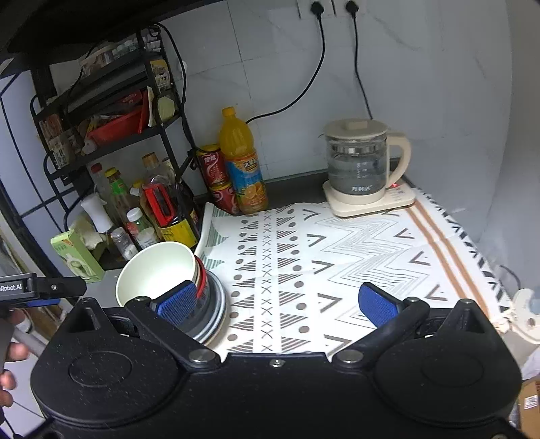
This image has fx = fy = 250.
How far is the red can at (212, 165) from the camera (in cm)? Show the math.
Physical size ~ 10.9 cm
Opposite edges: (206, 145), (219, 185)
Size in the image = sqrt((219 - 206)**2 + (185 - 145)**2) = 42 px
Depth = focal length * physical size / size in the image = 250 * 10.9 / 42 = 64.9 cm
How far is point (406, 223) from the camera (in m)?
0.525
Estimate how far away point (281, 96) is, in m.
0.581
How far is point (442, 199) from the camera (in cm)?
79.8
